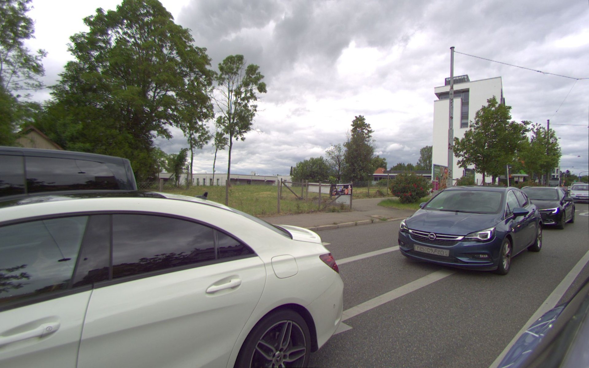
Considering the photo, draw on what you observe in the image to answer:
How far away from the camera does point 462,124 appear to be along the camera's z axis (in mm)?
70887

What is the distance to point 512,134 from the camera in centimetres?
2428

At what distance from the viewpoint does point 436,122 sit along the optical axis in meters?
74.3

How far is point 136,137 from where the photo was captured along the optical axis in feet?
82.8

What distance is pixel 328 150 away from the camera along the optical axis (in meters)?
61.2

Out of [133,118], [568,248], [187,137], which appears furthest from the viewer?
[187,137]

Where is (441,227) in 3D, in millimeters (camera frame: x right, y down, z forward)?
(2581, 771, 5196)

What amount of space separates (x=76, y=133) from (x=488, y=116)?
30963mm

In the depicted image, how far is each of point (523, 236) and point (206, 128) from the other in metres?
35.6

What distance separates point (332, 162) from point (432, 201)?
54.0 meters

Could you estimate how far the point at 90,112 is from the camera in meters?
21.0

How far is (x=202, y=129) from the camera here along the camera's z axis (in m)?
37.8

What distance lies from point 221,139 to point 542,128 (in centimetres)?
4515

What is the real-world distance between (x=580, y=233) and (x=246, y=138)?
27.8 metres

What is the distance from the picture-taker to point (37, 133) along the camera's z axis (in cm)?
1895

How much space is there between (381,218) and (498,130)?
1950 centimetres

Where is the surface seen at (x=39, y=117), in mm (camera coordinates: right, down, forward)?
(-17075, -4126, 20697)

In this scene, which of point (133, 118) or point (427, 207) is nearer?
point (427, 207)

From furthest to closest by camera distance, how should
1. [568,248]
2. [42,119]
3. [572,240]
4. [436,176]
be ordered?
[436,176], [42,119], [572,240], [568,248]

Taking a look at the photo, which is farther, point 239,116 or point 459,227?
point 239,116

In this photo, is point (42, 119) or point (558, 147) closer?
point (42, 119)

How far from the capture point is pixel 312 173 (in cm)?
5580

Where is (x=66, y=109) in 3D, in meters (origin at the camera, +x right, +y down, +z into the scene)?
(-15.69, -4.79, 21.36)
